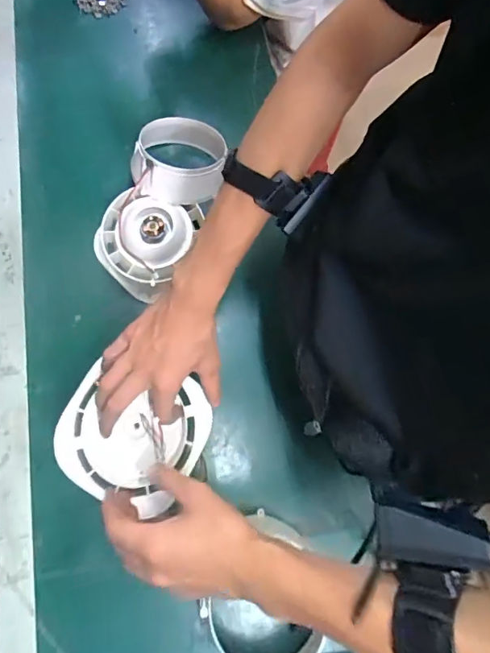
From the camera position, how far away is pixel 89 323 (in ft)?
2.01

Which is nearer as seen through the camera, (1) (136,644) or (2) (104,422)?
(2) (104,422)

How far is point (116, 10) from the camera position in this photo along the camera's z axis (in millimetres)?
674

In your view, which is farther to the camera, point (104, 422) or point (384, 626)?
point (104, 422)

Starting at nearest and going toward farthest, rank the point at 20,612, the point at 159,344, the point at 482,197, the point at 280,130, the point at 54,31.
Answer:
the point at 482,197
the point at 280,130
the point at 159,344
the point at 20,612
the point at 54,31

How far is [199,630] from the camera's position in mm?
586

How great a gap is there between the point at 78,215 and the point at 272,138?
14.07 inches

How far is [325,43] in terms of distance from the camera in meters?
0.32

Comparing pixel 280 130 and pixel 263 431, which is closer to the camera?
pixel 280 130

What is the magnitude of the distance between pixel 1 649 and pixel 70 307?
33.3cm

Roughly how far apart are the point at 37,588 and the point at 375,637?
34.7cm

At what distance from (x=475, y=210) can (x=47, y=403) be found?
0.48m

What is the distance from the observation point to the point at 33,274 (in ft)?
1.99

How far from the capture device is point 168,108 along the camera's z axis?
670 millimetres

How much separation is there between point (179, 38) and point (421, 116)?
0.54 m

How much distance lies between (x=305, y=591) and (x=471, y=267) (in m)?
0.25

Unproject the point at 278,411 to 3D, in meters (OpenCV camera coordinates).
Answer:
(0.034, 0.086, 0.615)

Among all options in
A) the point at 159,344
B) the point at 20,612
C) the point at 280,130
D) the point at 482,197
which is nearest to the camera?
the point at 482,197

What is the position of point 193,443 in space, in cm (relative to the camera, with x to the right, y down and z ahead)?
(-5.6, 10.9, 54.8)

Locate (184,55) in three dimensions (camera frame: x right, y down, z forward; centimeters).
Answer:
(-9.4, -43.0, 69.0)

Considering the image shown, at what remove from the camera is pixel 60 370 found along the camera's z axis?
1.926 feet

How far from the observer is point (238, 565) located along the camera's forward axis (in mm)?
429

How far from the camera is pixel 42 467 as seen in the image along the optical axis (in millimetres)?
578
